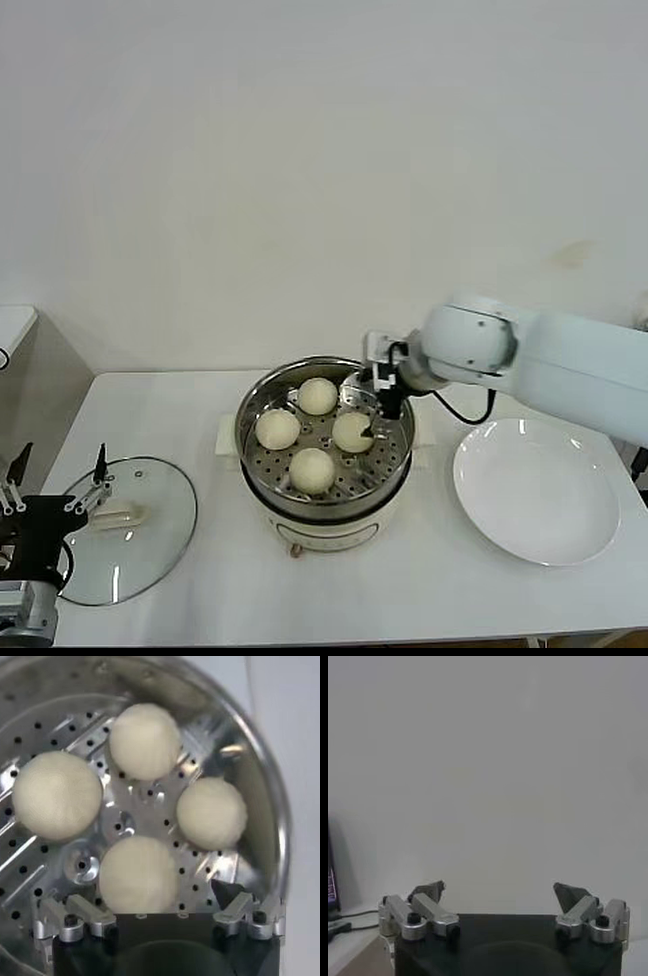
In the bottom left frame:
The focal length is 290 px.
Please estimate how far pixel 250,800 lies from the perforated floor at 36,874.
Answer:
around 0.225 metres
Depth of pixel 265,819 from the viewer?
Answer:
around 0.296 metres
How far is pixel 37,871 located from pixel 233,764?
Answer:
around 0.228 metres
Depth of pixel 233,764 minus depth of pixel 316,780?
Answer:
around -0.109 metres
